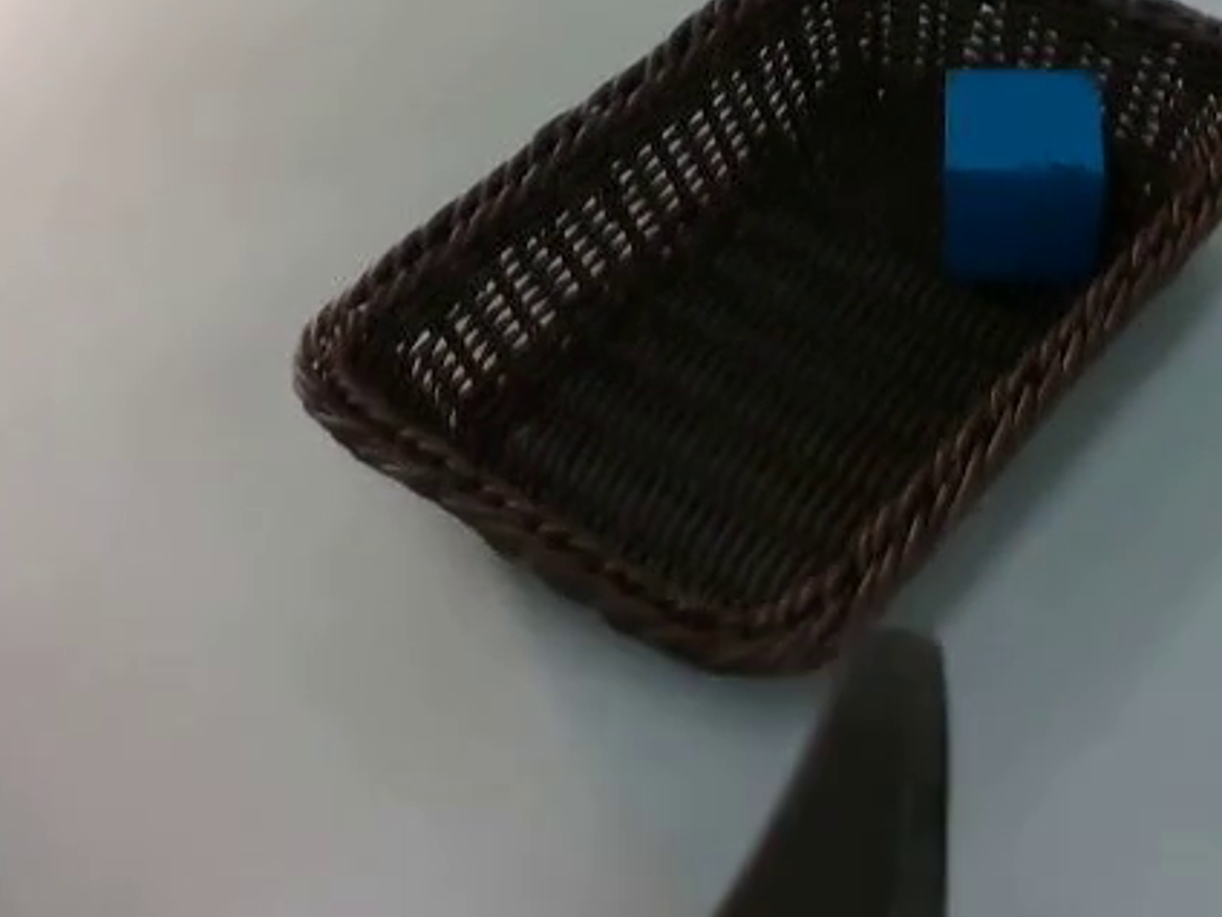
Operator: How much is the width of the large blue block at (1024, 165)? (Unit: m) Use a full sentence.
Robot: In reality, the large blue block at (1024, 165) is 0.05 m wide.
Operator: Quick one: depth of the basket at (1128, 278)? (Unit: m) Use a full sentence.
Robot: In this image, the depth of the basket at (1128, 278) is roughly 0.50 m.
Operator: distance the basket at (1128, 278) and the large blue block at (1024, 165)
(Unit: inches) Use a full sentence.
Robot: distance from the basket at (1128, 278) to the large blue block at (1024, 165) is roughly 2 in
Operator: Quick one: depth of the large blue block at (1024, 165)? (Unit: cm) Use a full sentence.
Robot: Along the camera's viewing axis, the large blue block at (1024, 165) is 54 cm out.
